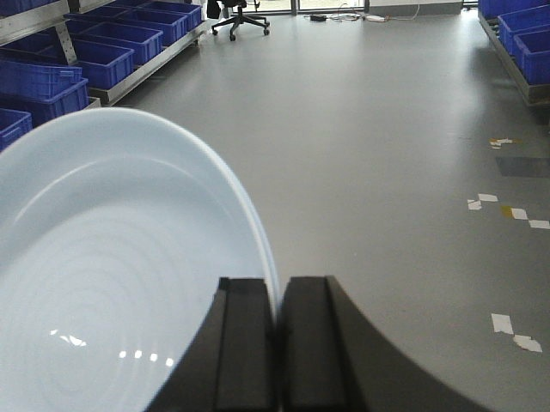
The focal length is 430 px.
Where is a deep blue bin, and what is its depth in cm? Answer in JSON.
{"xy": [173, 23], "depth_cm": 337.5}
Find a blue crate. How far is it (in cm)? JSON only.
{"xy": [143, 40], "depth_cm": 315.4}
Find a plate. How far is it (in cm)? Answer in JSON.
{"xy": [126, 219], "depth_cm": 17.9}
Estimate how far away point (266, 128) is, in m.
2.49
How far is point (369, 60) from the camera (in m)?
3.29
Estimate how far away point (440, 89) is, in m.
2.67
